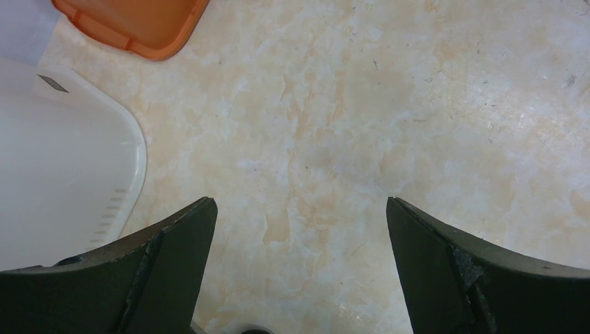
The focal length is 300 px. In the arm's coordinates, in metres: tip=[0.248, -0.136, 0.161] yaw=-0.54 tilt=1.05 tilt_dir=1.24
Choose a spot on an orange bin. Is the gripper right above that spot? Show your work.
Orange bin: at (144, 27)
Going straight down, the gripper lands at: (353, 208)
Offset right in the picture ≈ -0.227 m
Offset up in the picture ≈ 0.206 m
Picture right, in the arm's axes = (cos(yaw), sin(yaw)) = (cos(-0.54), sin(-0.54)) = (0.858, -0.514)
Picture up, in the arm's axes = (-sin(yaw), cos(yaw)) = (0.514, 0.858)
Move = offset right × picture right + offset up × picture up = -0.227 × (0.858, -0.514) + 0.206 × (0.514, 0.858) = (-0.089, 0.293) m
Target = tip + move = (0.248, -0.136) + (-0.089, 0.293) = (0.159, 0.157) m
Distance to move = √((-0.089)² + 0.293²) = 0.306 m
Lined up (within 0.02 m)? 0.306 ≥ 0.02, so no
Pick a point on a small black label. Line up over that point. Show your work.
Small black label: at (52, 83)
Going straight down, the gripper lands at: (353, 208)
Offset right in the picture ≈ -0.350 m
Offset up in the picture ≈ 0.150 m
Picture right, in the arm's axes = (cos(yaw), sin(yaw)) = (cos(-0.54), sin(-0.54)) = (0.858, -0.514)
Picture up, in the arm's axes = (-sin(yaw), cos(yaw)) = (0.514, 0.858)
Move = offset right × picture right + offset up × picture up = -0.350 × (0.858, -0.514) + 0.150 × (0.514, 0.858) = (-0.223, 0.309) m
Target = tip + move = (0.248, -0.136) + (-0.223, 0.309) = (0.025, 0.173) m
Distance to move = √((-0.223)² + 0.309²) = 0.381 m
Lined up before moving (within 0.02 m)? 0.381 ≥ 0.02, so no
